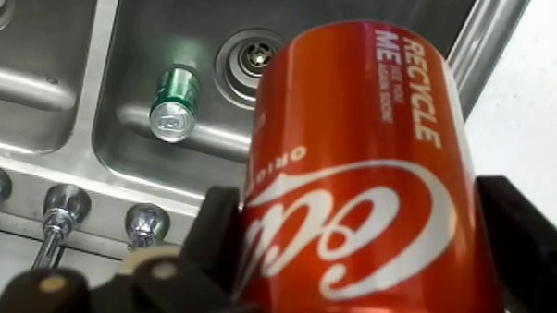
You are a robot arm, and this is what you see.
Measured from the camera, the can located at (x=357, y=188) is 5.5in away.
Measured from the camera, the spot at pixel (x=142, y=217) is 33.0in away.
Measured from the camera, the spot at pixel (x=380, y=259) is 5.0in away.
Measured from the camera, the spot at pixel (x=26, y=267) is 33.1in away.
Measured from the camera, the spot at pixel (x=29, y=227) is 33.9in away.
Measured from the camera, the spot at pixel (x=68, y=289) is 4.5in away.
